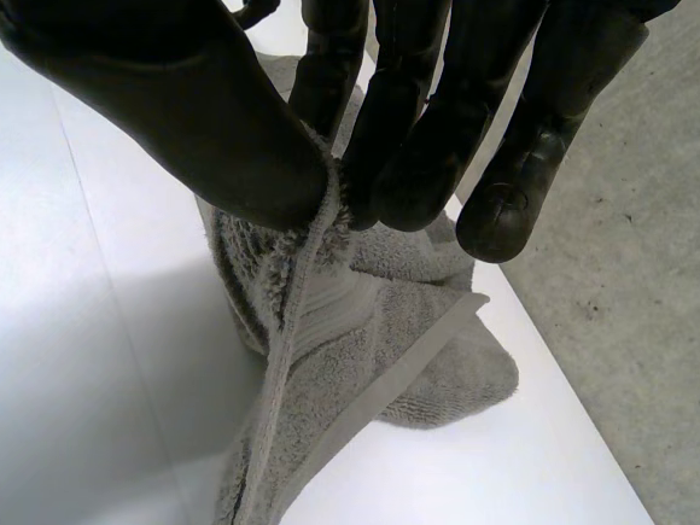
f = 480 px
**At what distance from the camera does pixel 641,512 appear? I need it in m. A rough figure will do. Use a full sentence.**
Pixel 641,512 lies at roughly 0.56 m from the camera.

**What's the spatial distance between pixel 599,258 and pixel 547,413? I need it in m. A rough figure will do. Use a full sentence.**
The distance from pixel 599,258 to pixel 547,413 is 0.20 m.

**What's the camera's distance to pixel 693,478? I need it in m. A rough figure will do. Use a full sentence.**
The depth of pixel 693,478 is 0.54 m.

